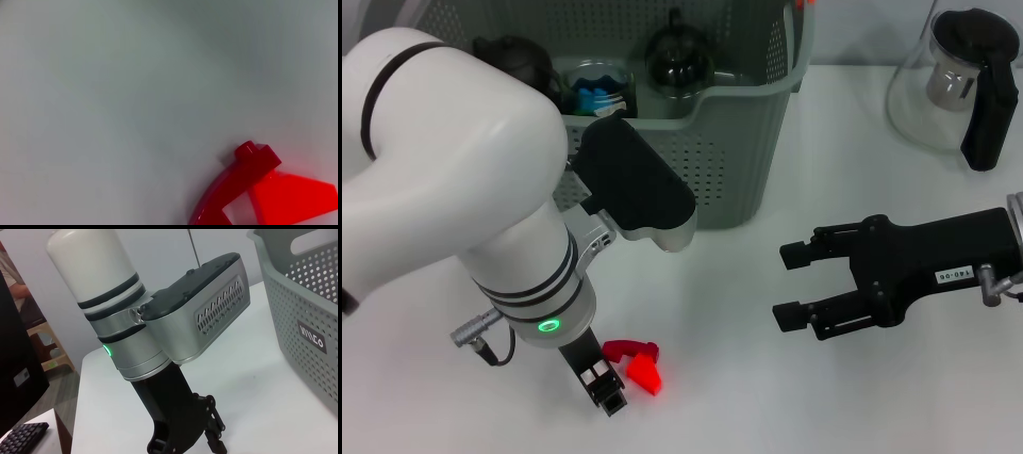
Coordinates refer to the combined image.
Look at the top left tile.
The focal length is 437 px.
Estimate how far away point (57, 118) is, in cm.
19.2
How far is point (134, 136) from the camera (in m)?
0.190
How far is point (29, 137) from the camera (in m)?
0.191
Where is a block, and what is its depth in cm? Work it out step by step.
Location: (270, 196)
Edges: (253, 207), (326, 183)
Span in pixels = sqrt((326 - 253)^2 + (207 - 183)^2) = 77 px
Physical span ≈ 3.3 cm
Depth = focal length * physical span / span in pixels = 437 * 3.3 / 77 = 18.7 cm
